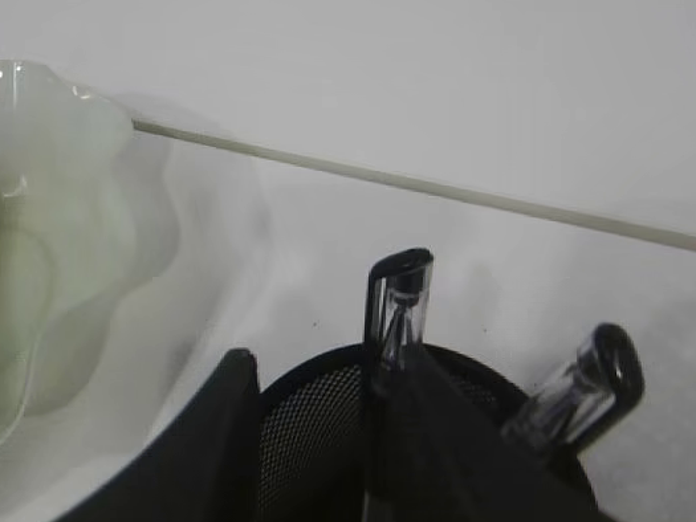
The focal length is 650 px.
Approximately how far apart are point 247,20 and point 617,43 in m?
0.205

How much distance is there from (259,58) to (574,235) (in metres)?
0.199

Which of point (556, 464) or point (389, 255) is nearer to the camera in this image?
point (556, 464)

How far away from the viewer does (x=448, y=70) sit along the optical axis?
336mm

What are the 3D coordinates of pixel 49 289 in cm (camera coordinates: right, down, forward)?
(-13.9, 1.3, 30.2)

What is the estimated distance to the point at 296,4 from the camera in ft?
1.258

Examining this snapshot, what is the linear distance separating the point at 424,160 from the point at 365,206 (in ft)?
0.122

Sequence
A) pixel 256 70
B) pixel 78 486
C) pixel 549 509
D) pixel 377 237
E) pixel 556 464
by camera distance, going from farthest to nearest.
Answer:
1. pixel 256 70
2. pixel 377 237
3. pixel 78 486
4. pixel 556 464
5. pixel 549 509

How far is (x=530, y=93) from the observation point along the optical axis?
320 mm

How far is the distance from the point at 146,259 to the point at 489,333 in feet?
0.527

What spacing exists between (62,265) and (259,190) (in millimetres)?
99

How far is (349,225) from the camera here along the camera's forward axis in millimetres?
298

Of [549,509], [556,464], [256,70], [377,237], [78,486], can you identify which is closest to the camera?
[549,509]

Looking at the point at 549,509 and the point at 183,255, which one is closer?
the point at 549,509

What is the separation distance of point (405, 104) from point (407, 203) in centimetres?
6.2

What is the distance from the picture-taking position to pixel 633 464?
23.1 cm

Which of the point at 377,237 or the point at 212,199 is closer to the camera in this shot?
the point at 377,237

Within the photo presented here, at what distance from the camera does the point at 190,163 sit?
0.332m

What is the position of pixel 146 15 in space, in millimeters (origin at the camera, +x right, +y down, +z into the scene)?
(-127, -155, 401)

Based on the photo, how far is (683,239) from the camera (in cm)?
27.0

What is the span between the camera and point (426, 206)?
0.296 m

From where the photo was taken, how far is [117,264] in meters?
0.262

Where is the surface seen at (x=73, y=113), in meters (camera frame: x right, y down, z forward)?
(-0.127, -0.069, 0.296)
